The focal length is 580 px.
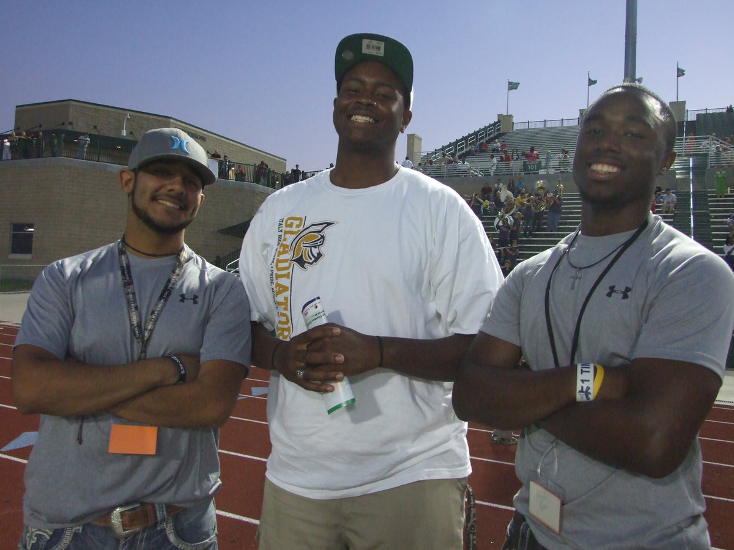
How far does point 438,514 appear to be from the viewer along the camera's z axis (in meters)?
1.79

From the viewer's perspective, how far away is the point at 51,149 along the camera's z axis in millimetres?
22656

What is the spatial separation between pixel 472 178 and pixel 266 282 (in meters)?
22.6

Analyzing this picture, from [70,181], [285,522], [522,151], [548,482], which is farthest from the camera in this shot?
[522,151]

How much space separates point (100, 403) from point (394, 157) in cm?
129

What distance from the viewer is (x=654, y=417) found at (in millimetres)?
1371

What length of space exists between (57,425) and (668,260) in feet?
6.18

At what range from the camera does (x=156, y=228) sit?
2045 mm

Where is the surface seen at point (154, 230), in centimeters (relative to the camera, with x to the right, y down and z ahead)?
(-76, -16, 205)

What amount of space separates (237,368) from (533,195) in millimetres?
17958

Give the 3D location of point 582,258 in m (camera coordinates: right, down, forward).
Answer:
(0.63, -0.05, 1.69)

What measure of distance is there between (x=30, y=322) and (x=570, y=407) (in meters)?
1.68

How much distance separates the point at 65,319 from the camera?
1.89 m

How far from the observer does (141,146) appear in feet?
6.86

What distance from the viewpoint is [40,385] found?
5.75 feet

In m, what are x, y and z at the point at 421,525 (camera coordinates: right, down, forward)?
(0.17, 0.77, 1.77)

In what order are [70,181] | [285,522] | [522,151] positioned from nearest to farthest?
[285,522] → [70,181] → [522,151]

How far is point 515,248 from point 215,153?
18.2 metres

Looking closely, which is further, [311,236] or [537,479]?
[311,236]

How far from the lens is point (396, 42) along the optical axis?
205 cm

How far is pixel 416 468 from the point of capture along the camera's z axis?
181cm

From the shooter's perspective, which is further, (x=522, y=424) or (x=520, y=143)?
(x=520, y=143)

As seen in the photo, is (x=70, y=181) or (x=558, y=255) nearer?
(x=558, y=255)
